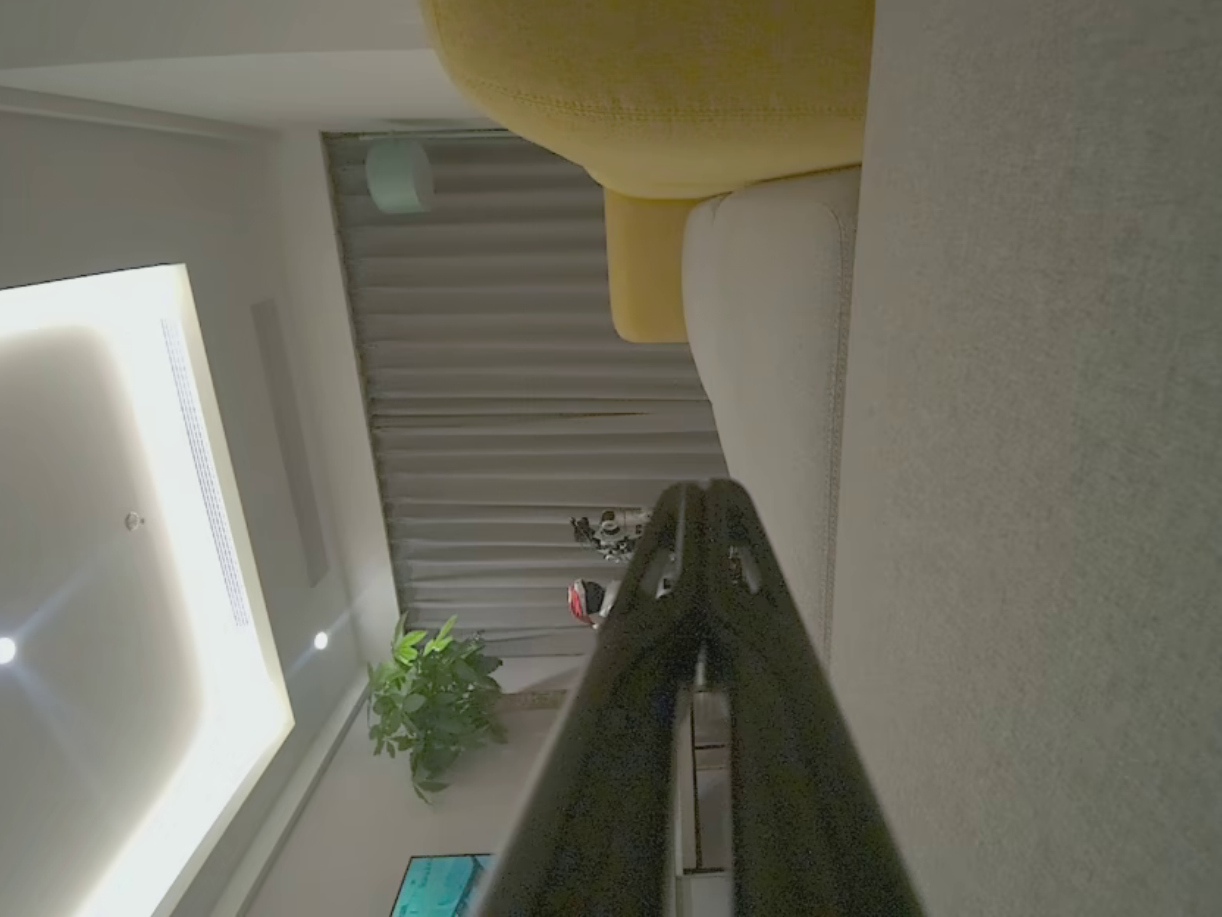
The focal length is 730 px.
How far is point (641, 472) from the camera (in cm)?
412.2
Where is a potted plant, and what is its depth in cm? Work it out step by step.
Pixel: (432, 703)
Endpoints: (375, 742), (485, 654)
Size in pixels = sqrt((485 - 375)**2 + (742 - 654)**2) = 141 px
True size ~ 66.5 cm
Distance from the camera = focal length * true size / size in pixels = 730 * 66.5 / 141 = 344.3 cm
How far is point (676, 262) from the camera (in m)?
2.91
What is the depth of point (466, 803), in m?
3.29
